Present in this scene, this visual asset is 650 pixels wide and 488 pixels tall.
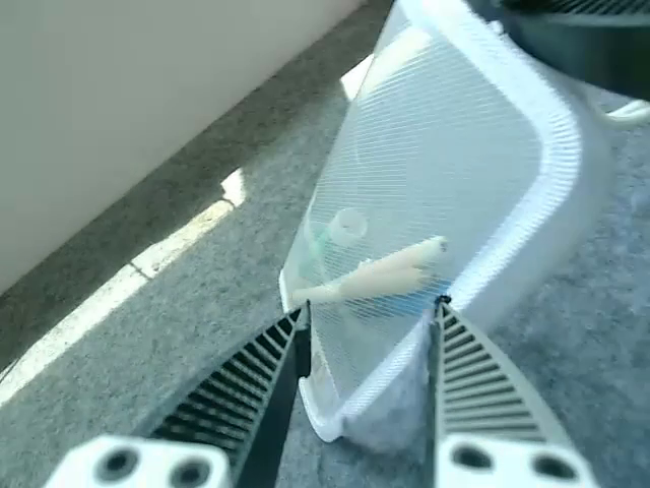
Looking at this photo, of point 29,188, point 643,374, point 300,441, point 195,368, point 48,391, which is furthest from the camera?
point 29,188

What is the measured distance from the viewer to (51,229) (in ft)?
1.470

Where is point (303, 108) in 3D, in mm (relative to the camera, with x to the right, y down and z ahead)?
(-22, -138, 473)

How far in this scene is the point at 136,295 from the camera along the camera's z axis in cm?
38.1

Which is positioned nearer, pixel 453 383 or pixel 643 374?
pixel 453 383

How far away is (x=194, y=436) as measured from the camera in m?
0.084

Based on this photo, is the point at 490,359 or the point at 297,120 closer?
the point at 490,359

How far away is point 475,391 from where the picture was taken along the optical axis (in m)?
0.088

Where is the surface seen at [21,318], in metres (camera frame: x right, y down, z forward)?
(-0.270, 0.068, 0.410)

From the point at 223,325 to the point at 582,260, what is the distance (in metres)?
0.238

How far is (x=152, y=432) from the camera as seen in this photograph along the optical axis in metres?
0.084

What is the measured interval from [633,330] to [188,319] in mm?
285

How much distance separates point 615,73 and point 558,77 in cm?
3.1

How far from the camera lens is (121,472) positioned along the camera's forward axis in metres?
0.073

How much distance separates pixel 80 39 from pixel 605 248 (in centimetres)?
43.3

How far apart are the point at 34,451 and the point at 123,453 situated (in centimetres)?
31.5

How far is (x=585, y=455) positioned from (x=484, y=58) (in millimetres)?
186

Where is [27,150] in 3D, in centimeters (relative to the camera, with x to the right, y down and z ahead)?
(-26.2, -8.1, 40.6)

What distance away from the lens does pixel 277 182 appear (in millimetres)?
411

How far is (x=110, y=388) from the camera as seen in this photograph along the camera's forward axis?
0.330 m

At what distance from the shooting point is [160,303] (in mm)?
366

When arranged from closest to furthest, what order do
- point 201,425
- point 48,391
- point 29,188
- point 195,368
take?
point 201,425 < point 195,368 < point 48,391 < point 29,188

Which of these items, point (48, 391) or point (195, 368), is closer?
point (195, 368)
